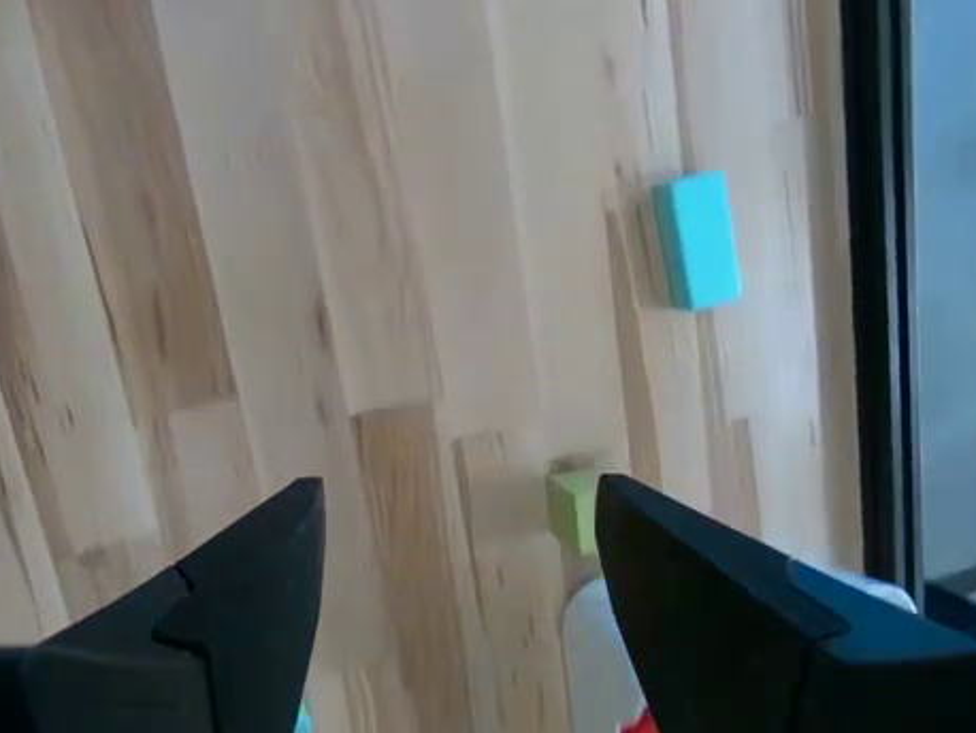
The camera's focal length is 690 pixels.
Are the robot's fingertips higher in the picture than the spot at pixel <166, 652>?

Yes.

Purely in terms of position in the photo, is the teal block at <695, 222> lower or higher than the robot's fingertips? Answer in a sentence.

The teal block at <695, 222> is higher in the photo.

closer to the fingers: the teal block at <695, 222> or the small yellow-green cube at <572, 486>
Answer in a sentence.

Between the small yellow-green cube at <572, 486> and the teal block at <695, 222>, the end-of-arm tool is nearest to the small yellow-green cube.

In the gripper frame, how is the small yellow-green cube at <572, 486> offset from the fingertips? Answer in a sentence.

Using the gripper's own axes, the move from the fingertips to the small yellow-green cube at <572, 486> is 2.7 inches right, 4.1 inches down and 7.7 inches forward.

